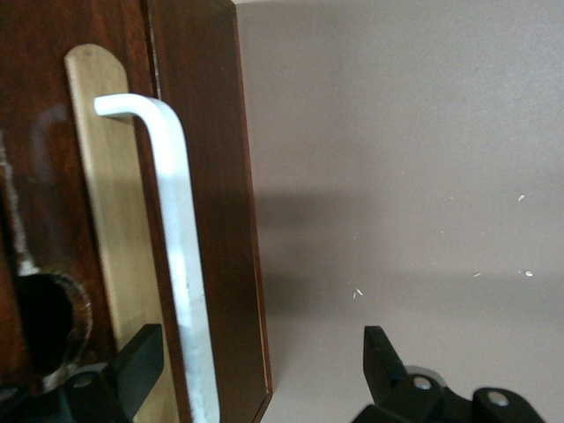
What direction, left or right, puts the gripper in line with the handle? left
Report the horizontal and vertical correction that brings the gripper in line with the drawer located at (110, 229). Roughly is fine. left 6cm and up 6cm
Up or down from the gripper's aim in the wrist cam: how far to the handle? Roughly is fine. up 4cm
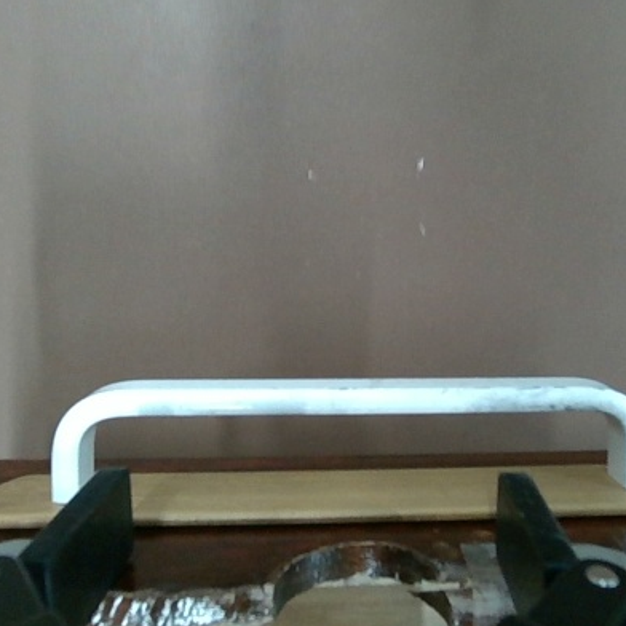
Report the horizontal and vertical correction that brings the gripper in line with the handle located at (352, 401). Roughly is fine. right 1cm and up 2cm
